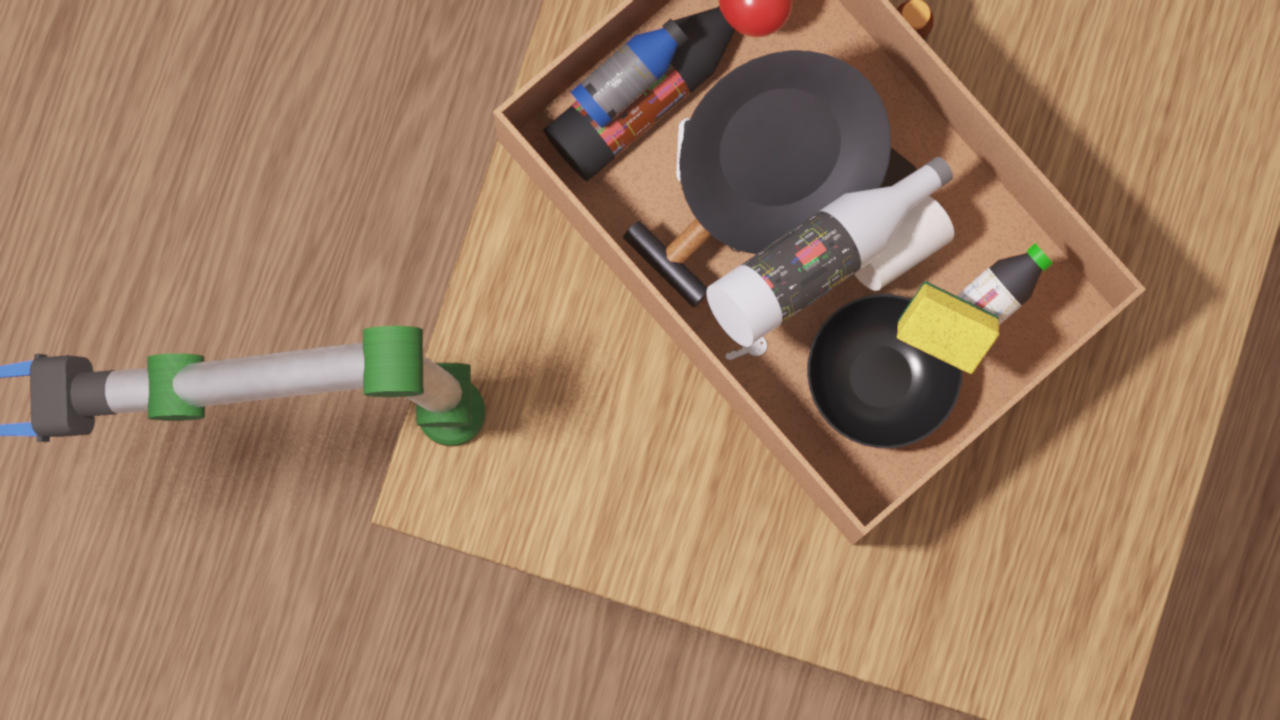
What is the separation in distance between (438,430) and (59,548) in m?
1.05

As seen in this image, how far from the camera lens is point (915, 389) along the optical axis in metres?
3.69

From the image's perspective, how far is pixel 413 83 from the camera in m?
4.60

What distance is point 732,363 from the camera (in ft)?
12.12

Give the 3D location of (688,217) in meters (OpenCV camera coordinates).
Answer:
(0.054, -0.159, 3.714)

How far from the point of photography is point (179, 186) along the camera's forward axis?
4.58 m

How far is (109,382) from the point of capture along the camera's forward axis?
3.39 metres

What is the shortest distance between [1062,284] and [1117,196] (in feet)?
0.39

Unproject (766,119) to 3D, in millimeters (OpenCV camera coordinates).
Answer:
(135, -256, 3546)

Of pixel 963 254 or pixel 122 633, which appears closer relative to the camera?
pixel 963 254

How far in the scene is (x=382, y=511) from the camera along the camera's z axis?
3.67 meters

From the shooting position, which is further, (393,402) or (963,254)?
(393,402)

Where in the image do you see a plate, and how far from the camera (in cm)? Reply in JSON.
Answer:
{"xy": [781, 146], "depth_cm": 356.4}

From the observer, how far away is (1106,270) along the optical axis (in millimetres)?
3601

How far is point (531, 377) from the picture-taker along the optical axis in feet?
12.12

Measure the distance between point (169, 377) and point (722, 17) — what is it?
766 mm

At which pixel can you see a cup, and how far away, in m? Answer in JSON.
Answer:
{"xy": [909, 244], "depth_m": 3.606}

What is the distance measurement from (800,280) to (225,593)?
1.32 m
